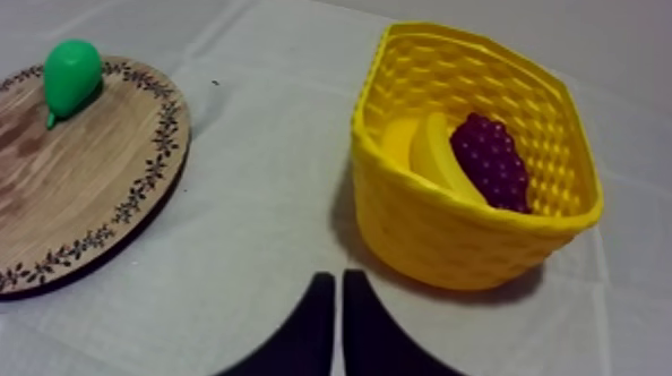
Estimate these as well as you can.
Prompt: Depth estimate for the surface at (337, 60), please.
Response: about 50.6 cm

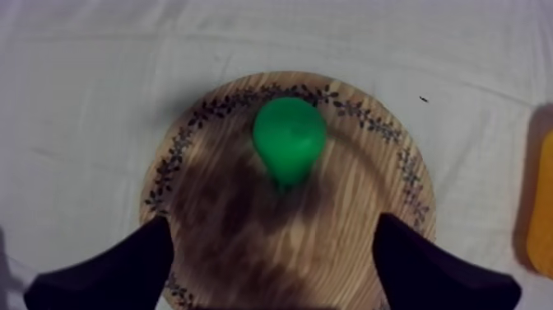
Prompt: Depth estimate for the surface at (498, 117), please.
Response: about 32.1 cm

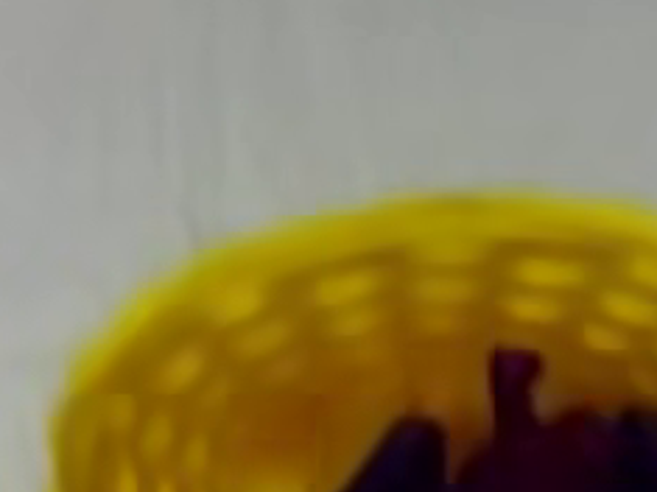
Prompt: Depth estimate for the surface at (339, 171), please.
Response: about 35.5 cm

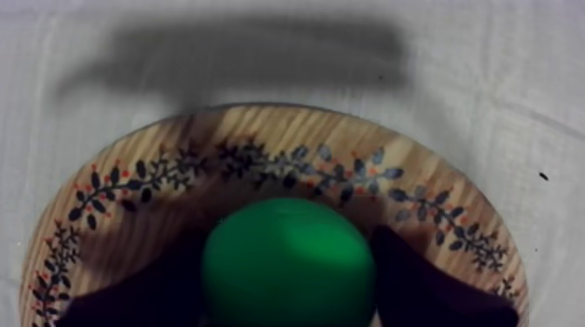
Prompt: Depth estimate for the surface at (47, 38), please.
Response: about 13.2 cm

